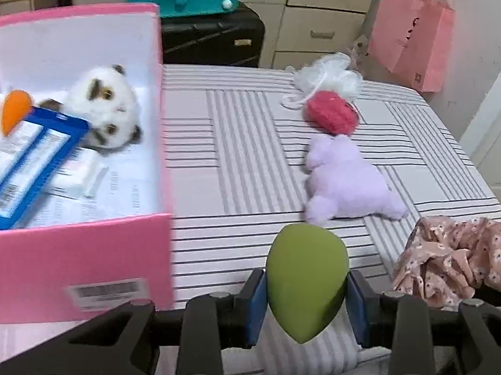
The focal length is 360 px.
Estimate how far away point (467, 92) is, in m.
0.911
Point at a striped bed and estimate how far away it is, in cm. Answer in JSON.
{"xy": [231, 147], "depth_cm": 36.6}
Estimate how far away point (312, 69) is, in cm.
44.9
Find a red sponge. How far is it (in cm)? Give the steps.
Position in the image: (331, 113)
Opposite edges: (309, 98), (354, 130)
Apparent span = sqrt((354 - 309)^2 + (130 - 98)^2) = 55 px
Actual span ≈ 6.3 cm
Distance = focal length * actual span / apparent span = 360 * 6.3 / 55 = 41.2 cm
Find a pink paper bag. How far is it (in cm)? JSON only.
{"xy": [411, 35], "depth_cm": 99.0}
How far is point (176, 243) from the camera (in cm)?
27.4
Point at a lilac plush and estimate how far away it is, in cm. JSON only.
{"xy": [345, 184], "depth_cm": 31.6}
